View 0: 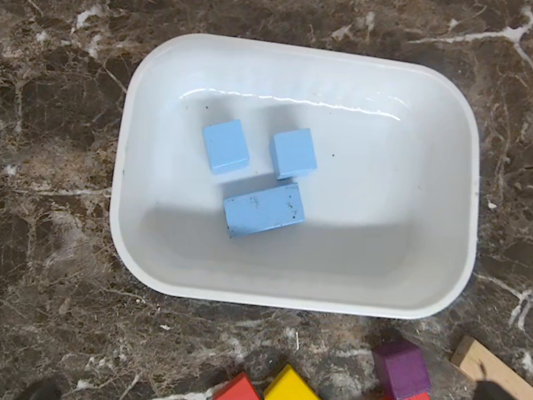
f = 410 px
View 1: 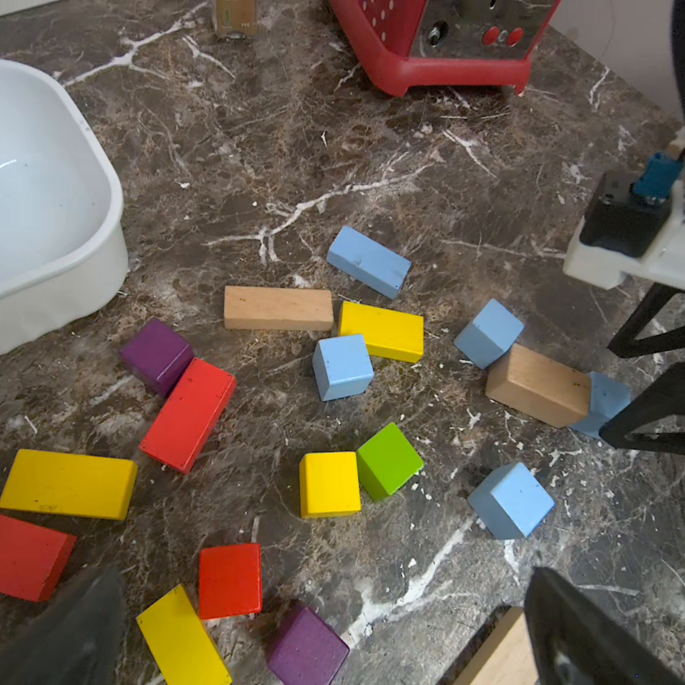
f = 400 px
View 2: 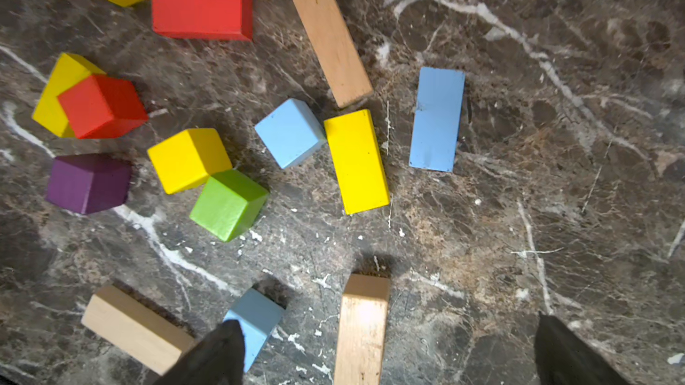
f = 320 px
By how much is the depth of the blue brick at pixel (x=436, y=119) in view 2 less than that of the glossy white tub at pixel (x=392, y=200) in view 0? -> 139 mm
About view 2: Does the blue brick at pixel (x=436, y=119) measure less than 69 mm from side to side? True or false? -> true
